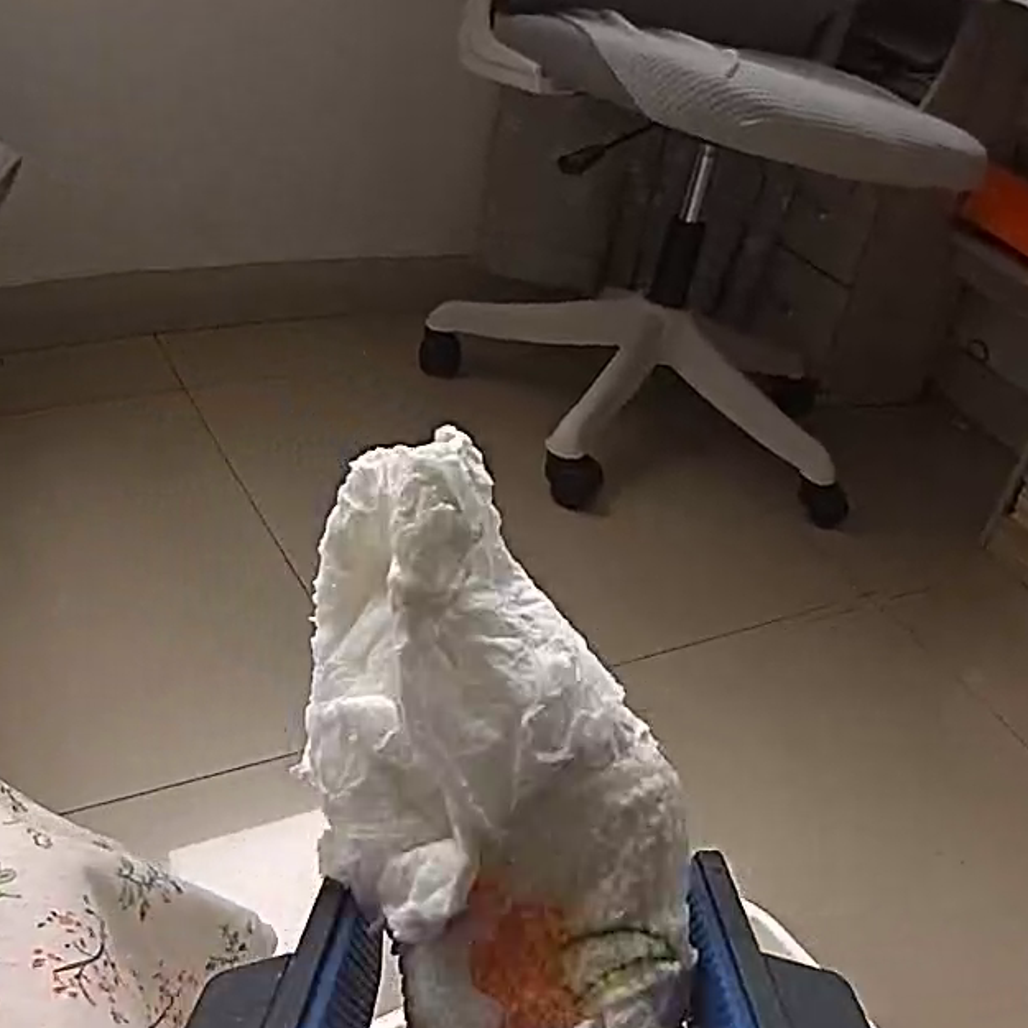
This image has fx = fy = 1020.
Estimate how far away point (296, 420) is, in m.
1.136
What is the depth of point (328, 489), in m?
1.040
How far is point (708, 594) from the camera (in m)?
1.036
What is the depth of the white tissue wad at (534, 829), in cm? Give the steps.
True size ≈ 3.6 cm
Edge pixels: (361, 901), (673, 772)
Apparent size = √((673 − 361)² + (901 − 772)²) = 338 px
Distance from the camera = focal length × true size / apparent size = 1020 × 3.6 / 338 = 10.9 cm
